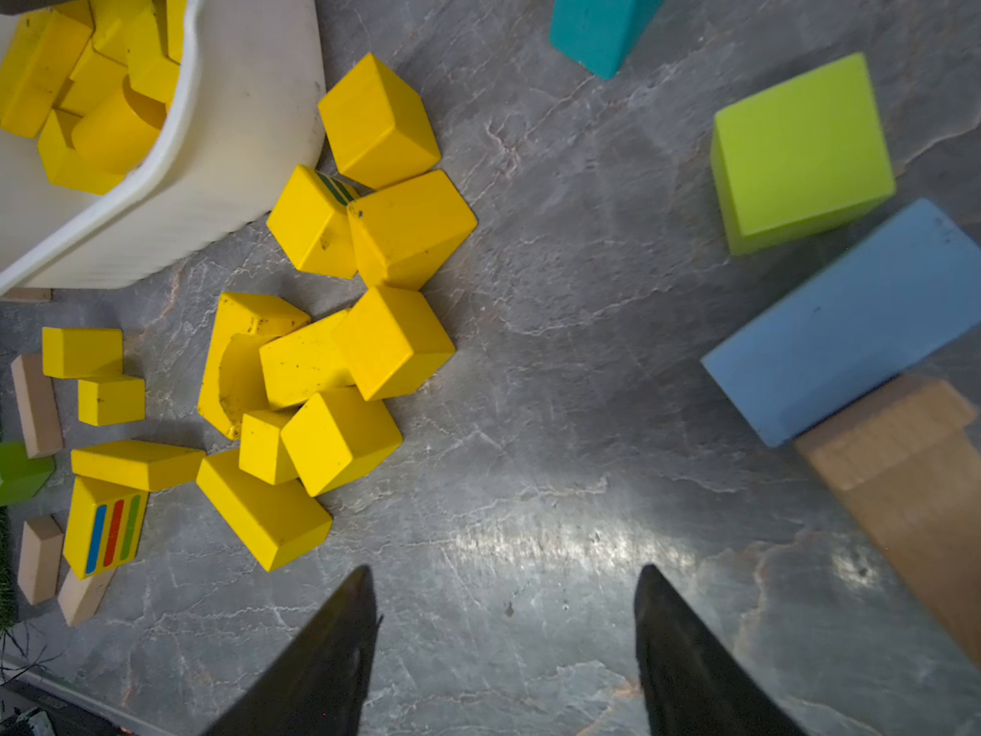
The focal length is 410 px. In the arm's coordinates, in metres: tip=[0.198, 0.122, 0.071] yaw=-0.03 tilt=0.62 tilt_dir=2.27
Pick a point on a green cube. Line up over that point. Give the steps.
Green cube: pixel (802, 172)
Going straight down, the gripper lands at: (575, 505)
Offset right in the picture ≈ 0.061 m
Offset up in the picture ≈ 0.091 m
Picture right, in the arm's axes = (cos(yaw), sin(yaw)) = (cos(-0.03), sin(-0.03)) = (1.000, -0.030)
Picture up, in the arm's axes = (-sin(yaw), cos(yaw)) = (0.030, 1.000)
Move = offset right · picture right + offset up · picture up = 0.061 · (1.000, -0.030) + 0.091 · (0.030, 1.000) = (0.064, 0.089) m
Goal = tip + move = (0.198, 0.122) + (0.064, 0.089) = (0.262, 0.211) m
Length of the move = √(0.064² + 0.089²) = 0.110 m
Already lined up (within 0.02 m)? 0.110 ≥ 0.02, so no
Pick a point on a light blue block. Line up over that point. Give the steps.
Light blue block: pixel (916, 284)
Going straight down, the gripper lands at: (575, 505)
Offset right in the picture ≈ 0.087 m
Offset up in the picture ≈ 0.068 m
Picture right, in the arm's axes = (cos(yaw), sin(yaw)) = (cos(-0.03), sin(-0.03)) = (1.000, -0.030)
Picture up, in the arm's axes = (-sin(yaw), cos(yaw)) = (0.030, 1.000)
Move = offset right · picture right + offset up · picture up = 0.087 · (1.000, -0.030) + 0.068 · (0.030, 1.000) = (0.089, 0.065) m
Goal = tip + move = (0.198, 0.122) + (0.089, 0.065) = (0.287, 0.187) m
Length of the move = √(0.089² + 0.065²) = 0.110 m
Already lined up (within 0.02 m)? 0.110 ≥ 0.02, so no
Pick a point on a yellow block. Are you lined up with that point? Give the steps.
Yellow block: pixel (274, 517)
Going straight down, the gripper lands at: (575, 505)
Offset right in the picture ≈ -0.132 m
Offset up in the picture ≈ -0.018 m
Picture right, in the arm's axes = (cos(yaw), sin(yaw)) = (cos(-0.03), sin(-0.03)) = (1.000, -0.030)
Picture up, in the arm's axes = (-sin(yaw), cos(yaw)) = (0.030, 1.000)
Move = offset right · picture right + offset up · picture up = -0.132 · (1.000, -0.030) + (-0.018) · (0.030, 1.000) = (-0.133, -0.014) m
Goal = tip + move = (0.198, 0.122) + (-0.133, -0.014) = (0.065, 0.108) m
Length of the move = √((-0.133)² + (-0.014)²) = 0.134 m
Lined up (within 0.02 m)? 0.134 ≥ 0.02, so no
